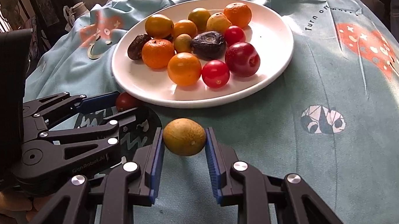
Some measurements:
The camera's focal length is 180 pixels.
Q: For my lab report, what is the width of the yellow-green fruit at 184,137, in mm?
A: about 27mm
